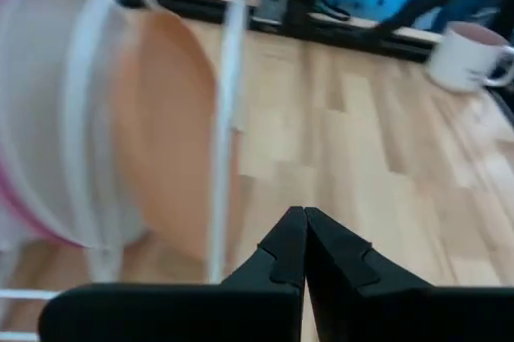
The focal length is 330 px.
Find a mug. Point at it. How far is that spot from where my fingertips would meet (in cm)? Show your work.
Where the fingertips would meet: at (303, 222), depth: about 11.0 cm
Mug: at (470, 50), depth: about 53.2 cm
Forward = object depth - fingertip depth = 53.2 - 11.0 = 42.2 cm
Right of the fingertips: about 31.4 cm
Down from the fingertips: about -20.8 cm
Straight-line distance = sqrt(forward^2 + right^2 + down^2) = sqrt(42.2^2 + 31.4^2 + (-20.8)^2) = 56.6 cm
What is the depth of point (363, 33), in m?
0.637
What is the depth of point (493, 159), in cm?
44.8
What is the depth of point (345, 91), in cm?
52.1
